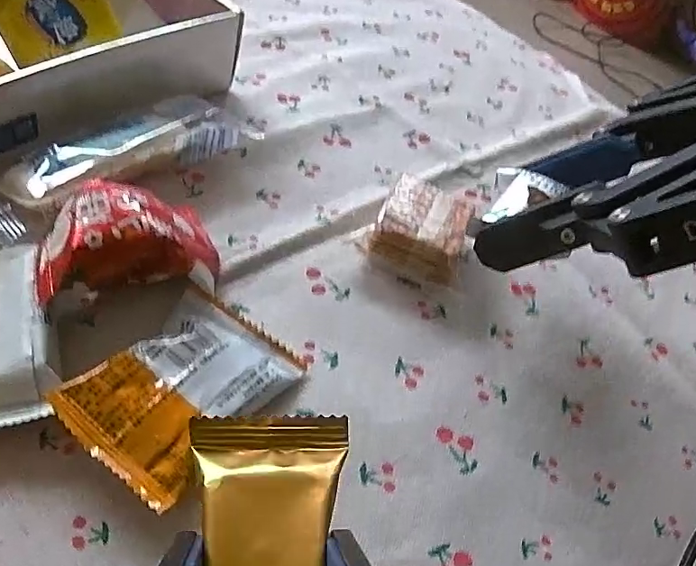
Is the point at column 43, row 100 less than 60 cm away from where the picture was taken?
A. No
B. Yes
B
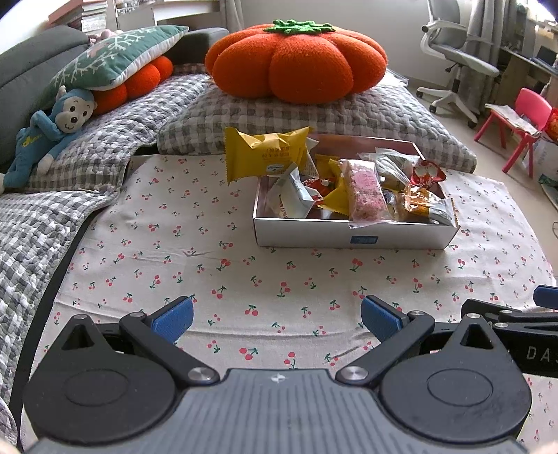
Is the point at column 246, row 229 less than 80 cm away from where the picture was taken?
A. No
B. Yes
B
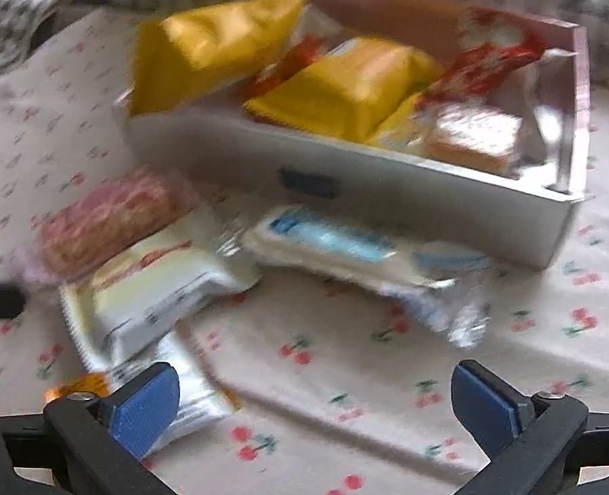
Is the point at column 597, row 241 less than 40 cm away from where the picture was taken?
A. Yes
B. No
A
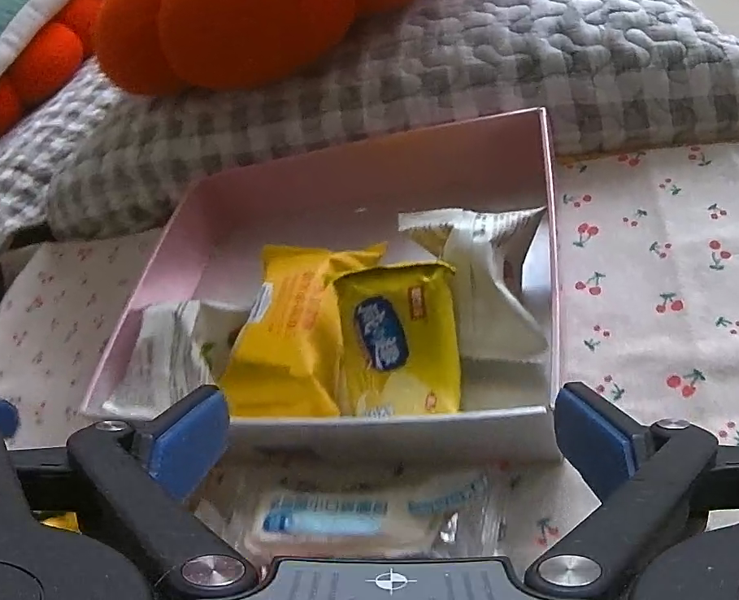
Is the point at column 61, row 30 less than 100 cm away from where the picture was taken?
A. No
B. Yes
B
